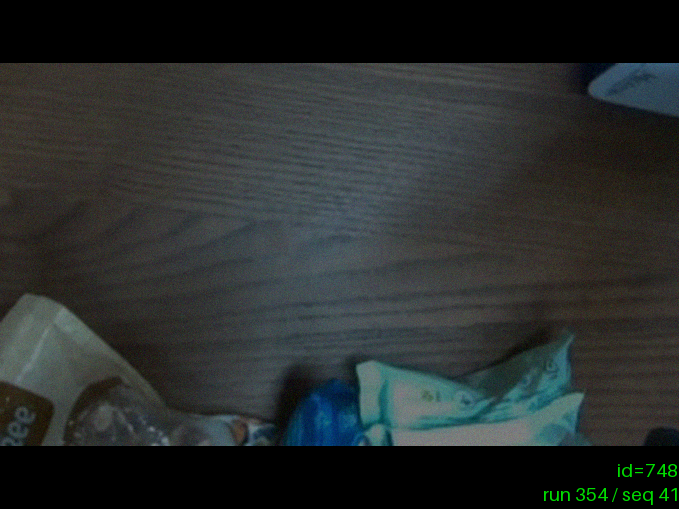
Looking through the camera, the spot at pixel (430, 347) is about 0.415 m away.
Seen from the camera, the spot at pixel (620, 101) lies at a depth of 0.428 m.
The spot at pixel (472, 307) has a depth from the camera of 0.419 m.
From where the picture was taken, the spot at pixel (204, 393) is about 0.391 m away.
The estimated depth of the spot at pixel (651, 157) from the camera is 0.440 m.
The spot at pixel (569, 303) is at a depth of 0.430 m.
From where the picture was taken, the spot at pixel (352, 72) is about 0.406 m away.
